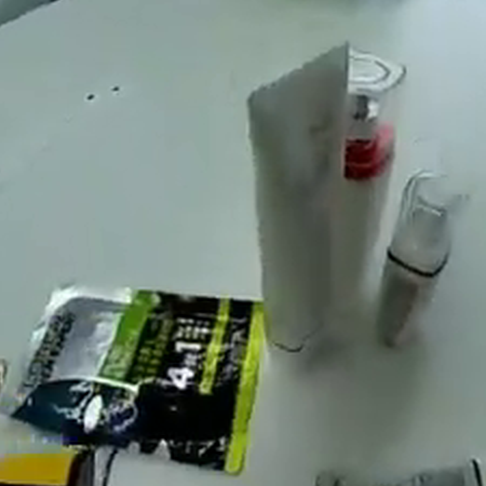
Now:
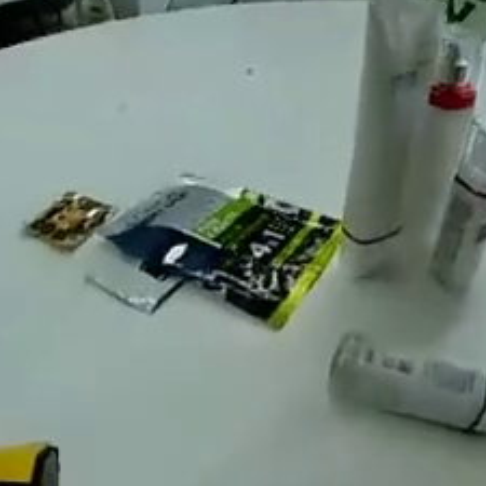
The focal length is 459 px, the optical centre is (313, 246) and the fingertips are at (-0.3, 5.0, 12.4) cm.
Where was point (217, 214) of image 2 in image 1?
[117, 340]
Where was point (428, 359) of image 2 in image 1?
[412, 473]
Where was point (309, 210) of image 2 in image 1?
[215, 298]
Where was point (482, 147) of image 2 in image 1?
[417, 218]
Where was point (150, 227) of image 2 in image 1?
[52, 385]
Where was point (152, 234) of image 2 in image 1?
[58, 395]
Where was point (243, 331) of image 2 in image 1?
out of view
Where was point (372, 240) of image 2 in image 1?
[305, 340]
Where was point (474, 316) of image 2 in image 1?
[434, 383]
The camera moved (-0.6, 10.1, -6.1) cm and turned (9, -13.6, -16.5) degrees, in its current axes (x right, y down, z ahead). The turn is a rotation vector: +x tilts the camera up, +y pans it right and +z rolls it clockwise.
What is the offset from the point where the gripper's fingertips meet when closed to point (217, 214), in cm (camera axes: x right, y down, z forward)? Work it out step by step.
In image 1: (117, 340)
Lens distortion: large, but it has little effect on this depth
Corrected for the turn = (117, 340) rotated by (-9, 13.6, 16.5) degrees = (203, 364)
Shift in y = 364 - 214 = 150 px
Pixels from centre = 364 - 246 = 118 px
Depth = (focal length * move down - pixels from centre * move ahead) / shift = (459 * 10.1 - 118 * (-6.1)) / 150 = (4635.9 - (-719.8)) / 150 = 5355.7 / 150 = 35.7 cm
Right of the camera = (x - centre x) * depth / focal length = (217 - 313) * 35.7 / 459 = -7.5 cm
Down from the camera = (y - centre y) * depth / focal length = (214 - 246) * 35.7 / 459 = -2.5 cm
From the fingertips = (right, down, depth) - fingertips = (-7.5, -2.5, 35.7) - (-0.3, 5.0, 12.4) = (-7.2, -7.5, 23.3) cm
Would the fingertips close on that exact spot? no
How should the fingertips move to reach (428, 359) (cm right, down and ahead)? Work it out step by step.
In image 1: (412, 473)
Lens distortion: too large to triangulate
Depth by eye: about 23.2 cm
Right of the camera: about 6.1 cm
Down from the camera: about 6.0 cm
From the fingertips = (right, down, depth) - fingertips = (6.1, 6.0, 23.2) - (-0.3, 5.0, 12.4) = (6.4, 1.0, 10.8) cm
Would the fingertips close on that exact spot? no
